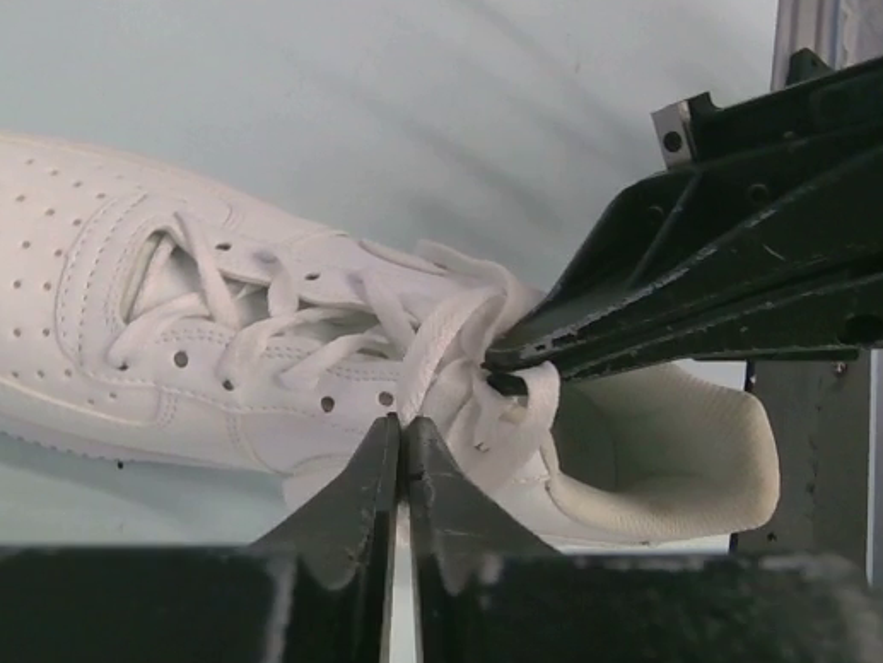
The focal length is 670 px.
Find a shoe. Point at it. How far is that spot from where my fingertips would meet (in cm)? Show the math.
Where the fingertips would meet: pixel (400, 434), depth: about 14.9 cm
Shoe: pixel (86, 299), depth: about 16.5 cm
Ahead = object depth - fingertip depth = 16.5 - 14.9 = 1.6 cm
Right of the fingertips: about -7.9 cm
Down from the fingertips: about -3.2 cm
Total distance = sqrt(ahead^2 + right^2 + down^2) = sqrt(1.6^2 + (-7.9)^2 + (-3.2)^2) = 8.7 cm
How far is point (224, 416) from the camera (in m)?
0.176
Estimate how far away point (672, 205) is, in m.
0.185
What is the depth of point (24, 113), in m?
0.228
